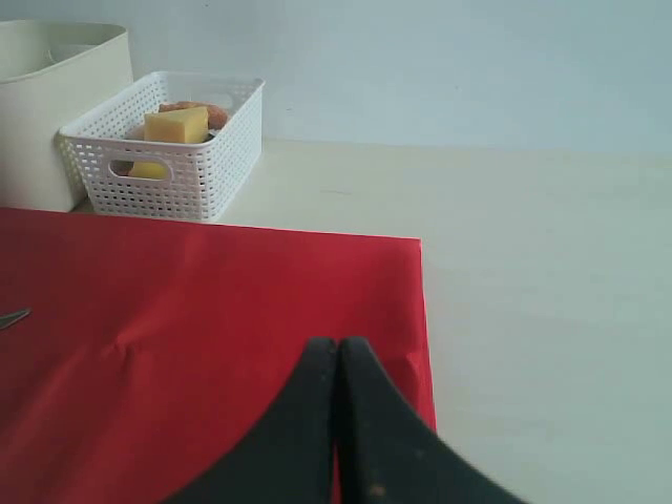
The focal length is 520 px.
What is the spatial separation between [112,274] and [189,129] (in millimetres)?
166

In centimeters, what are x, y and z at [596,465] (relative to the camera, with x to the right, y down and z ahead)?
(15.1, 13.4, 30.0)

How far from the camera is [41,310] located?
394 mm

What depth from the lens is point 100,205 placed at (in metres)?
0.517

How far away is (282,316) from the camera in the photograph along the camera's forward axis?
0.387 meters

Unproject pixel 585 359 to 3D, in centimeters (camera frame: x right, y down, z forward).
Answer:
(17.7, 9.0, 36.8)

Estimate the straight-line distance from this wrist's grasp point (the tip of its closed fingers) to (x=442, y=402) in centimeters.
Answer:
23.9

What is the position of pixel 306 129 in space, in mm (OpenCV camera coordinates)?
(-37, -136, 686)

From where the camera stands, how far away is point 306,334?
37.2 cm

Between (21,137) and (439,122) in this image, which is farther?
(439,122)

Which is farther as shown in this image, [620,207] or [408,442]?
[620,207]

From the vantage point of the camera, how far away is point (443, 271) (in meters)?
0.452

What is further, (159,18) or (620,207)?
(159,18)

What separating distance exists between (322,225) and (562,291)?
22.4 cm

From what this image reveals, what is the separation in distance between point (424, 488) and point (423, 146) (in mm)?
640

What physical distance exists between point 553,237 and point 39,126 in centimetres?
48.7

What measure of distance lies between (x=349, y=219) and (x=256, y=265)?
12.6 centimetres

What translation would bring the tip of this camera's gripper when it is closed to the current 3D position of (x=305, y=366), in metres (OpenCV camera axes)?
(-0.007, -0.008, -0.021)

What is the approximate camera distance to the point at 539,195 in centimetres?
56.9

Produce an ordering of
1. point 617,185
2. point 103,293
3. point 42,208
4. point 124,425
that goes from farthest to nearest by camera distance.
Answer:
1. point 617,185
2. point 42,208
3. point 103,293
4. point 124,425

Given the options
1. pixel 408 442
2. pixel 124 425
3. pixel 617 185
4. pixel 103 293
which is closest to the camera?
pixel 408 442

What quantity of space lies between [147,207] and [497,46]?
16.67 inches

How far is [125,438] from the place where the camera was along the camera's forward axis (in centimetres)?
30.5

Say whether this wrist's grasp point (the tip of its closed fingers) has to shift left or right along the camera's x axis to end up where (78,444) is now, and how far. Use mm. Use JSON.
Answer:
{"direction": "left", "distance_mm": 149}

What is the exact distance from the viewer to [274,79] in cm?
65.2

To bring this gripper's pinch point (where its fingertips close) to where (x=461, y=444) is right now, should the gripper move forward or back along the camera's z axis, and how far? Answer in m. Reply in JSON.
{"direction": "forward", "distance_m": 0.190}

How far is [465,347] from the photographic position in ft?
1.236
